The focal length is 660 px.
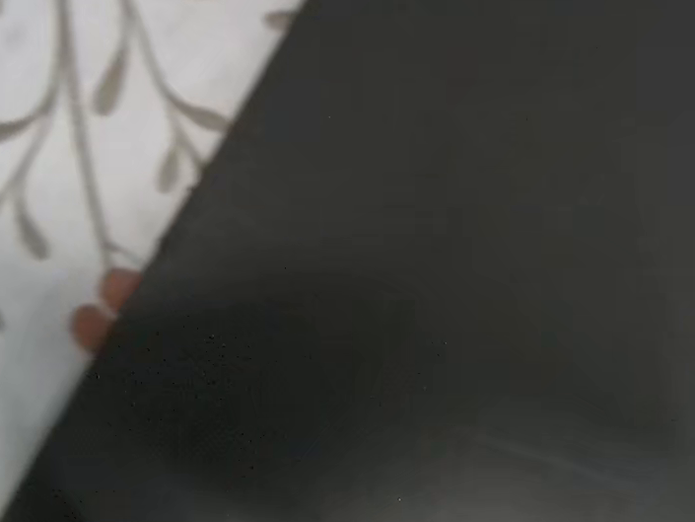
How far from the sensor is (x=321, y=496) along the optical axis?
105 mm

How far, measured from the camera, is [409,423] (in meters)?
0.105

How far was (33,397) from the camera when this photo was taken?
3.94 inches

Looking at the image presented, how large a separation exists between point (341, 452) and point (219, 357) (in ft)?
0.076

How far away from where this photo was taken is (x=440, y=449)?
0.349 feet

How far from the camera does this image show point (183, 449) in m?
0.103

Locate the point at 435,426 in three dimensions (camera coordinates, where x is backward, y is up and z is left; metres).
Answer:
(-0.106, -0.025, -0.015)

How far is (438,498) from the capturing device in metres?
0.107

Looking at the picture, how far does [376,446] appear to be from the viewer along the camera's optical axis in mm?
105

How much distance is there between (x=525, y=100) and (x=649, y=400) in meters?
0.053

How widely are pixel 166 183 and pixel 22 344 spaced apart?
28 mm

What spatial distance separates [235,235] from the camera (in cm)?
10.0

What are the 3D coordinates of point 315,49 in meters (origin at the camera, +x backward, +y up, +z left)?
(-0.098, 0.028, 0.004)

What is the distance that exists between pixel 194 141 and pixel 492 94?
0.146ft

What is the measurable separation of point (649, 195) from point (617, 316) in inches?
0.77

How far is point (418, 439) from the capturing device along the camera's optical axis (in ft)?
0.347

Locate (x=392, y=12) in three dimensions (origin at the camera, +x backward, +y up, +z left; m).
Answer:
(-0.098, 0.034, -0.007)
